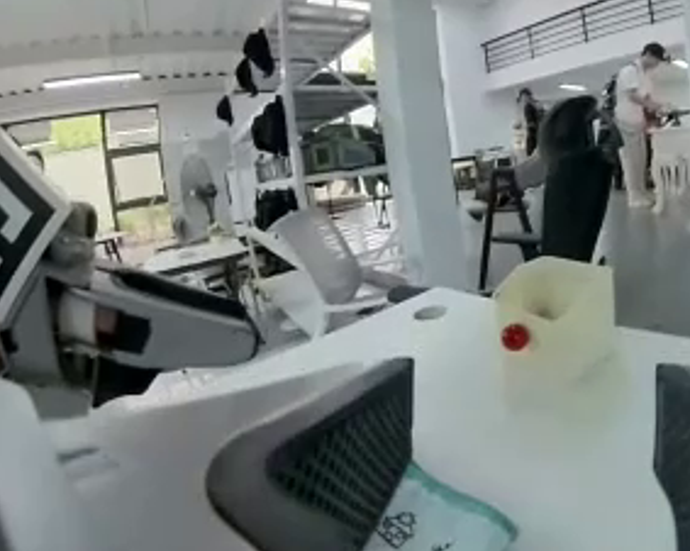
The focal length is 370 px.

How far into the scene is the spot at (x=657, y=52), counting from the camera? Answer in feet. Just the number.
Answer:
7.0
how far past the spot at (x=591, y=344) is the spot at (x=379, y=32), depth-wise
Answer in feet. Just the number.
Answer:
4.1
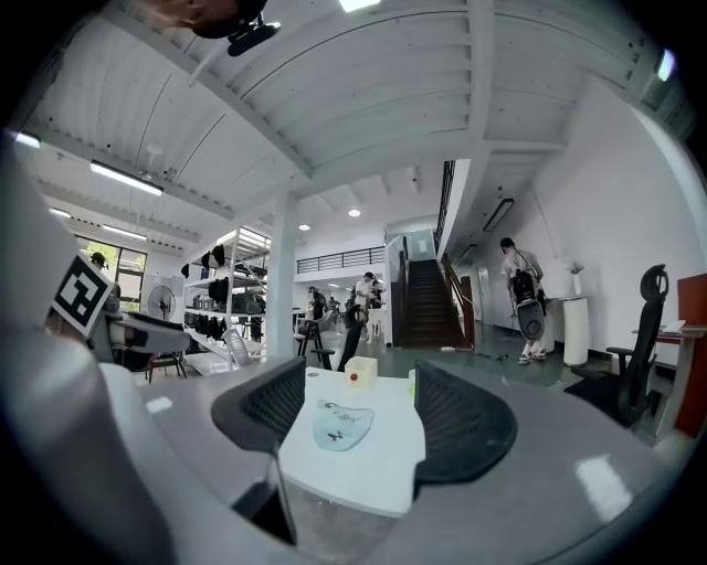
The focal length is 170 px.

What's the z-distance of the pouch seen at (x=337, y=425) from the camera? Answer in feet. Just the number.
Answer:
1.1
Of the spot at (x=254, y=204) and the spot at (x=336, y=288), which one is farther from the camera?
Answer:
spot at (x=336, y=288)
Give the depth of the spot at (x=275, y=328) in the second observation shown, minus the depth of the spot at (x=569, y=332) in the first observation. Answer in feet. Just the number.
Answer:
4.5
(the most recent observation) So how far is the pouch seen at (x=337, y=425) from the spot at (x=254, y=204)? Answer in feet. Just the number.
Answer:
9.8
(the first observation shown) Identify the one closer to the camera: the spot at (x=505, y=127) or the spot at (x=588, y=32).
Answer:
spot at (x=588, y=32)
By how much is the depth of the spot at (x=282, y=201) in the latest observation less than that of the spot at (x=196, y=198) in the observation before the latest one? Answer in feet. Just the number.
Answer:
7.6
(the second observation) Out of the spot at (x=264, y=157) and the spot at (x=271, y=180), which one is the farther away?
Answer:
spot at (x=271, y=180)
